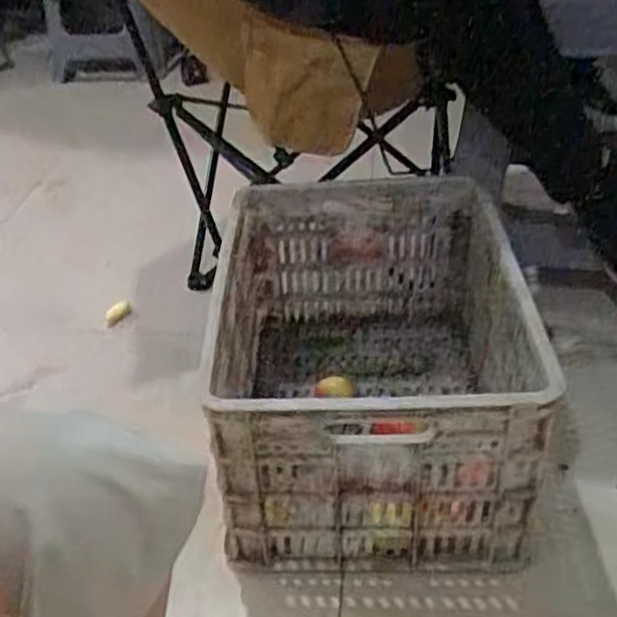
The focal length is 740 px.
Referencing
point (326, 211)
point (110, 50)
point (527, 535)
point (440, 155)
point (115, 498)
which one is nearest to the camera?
point (115, 498)

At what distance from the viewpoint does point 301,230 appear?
3.609 feet

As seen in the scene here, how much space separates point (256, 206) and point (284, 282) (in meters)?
0.136

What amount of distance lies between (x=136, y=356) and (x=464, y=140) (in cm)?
64.3

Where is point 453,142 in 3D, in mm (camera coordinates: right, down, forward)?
(237, -273, 1243)

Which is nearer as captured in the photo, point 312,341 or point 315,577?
point 315,577

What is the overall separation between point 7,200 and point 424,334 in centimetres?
125.6

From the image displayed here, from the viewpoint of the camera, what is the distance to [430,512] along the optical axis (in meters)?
0.779

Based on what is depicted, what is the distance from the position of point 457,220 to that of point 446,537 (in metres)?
0.461

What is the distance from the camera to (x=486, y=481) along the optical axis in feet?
2.465

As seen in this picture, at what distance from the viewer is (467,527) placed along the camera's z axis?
2.597ft

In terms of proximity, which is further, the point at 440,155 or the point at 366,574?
the point at 440,155

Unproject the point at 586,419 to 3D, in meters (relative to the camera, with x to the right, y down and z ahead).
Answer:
(0.368, 0.148, 1.006)

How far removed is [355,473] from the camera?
29.40 inches

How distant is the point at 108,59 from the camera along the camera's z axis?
6.746 ft

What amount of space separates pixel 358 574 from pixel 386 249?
49.4cm

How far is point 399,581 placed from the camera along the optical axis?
816 mm

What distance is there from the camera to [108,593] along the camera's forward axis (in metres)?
0.352

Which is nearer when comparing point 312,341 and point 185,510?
point 185,510

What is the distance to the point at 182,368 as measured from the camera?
3.669 feet

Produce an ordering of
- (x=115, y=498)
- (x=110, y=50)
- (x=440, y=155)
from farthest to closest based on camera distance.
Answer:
1. (x=110, y=50)
2. (x=440, y=155)
3. (x=115, y=498)

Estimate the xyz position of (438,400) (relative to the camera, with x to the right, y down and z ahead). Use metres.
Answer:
(0.119, 0.084, 0.685)

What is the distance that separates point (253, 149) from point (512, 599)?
0.843 m
